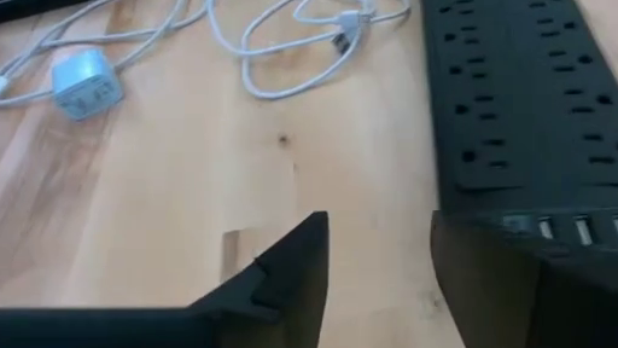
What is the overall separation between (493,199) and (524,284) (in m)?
0.12

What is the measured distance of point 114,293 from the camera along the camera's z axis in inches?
8.65

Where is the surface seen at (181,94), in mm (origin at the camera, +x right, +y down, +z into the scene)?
(-97, -61, 309)

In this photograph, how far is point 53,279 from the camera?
0.770ft

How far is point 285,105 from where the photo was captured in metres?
0.27

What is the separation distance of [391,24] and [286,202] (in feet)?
0.56

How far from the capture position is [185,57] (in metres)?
0.34

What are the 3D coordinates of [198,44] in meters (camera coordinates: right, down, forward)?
(-0.095, -0.113, 0.345)

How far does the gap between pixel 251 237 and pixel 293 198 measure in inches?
1.24

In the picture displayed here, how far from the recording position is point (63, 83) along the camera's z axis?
308 mm

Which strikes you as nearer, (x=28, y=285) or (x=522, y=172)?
(x=522, y=172)

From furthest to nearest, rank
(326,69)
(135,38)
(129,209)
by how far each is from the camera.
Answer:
(135,38), (326,69), (129,209)

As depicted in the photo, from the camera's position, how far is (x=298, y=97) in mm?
276

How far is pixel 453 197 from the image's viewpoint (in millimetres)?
182

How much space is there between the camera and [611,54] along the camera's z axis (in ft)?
0.76

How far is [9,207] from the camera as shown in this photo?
279 mm

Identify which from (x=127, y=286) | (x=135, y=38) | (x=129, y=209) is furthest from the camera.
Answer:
(x=135, y=38)

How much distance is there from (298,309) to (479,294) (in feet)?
0.13

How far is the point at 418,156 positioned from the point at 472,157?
0.117 feet

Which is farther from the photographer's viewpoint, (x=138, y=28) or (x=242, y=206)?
(x=138, y=28)

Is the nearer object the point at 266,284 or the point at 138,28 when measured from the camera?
the point at 266,284

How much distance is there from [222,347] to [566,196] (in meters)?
0.17

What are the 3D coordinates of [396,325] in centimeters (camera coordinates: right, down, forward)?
(3.9, 6.7, 17.3)
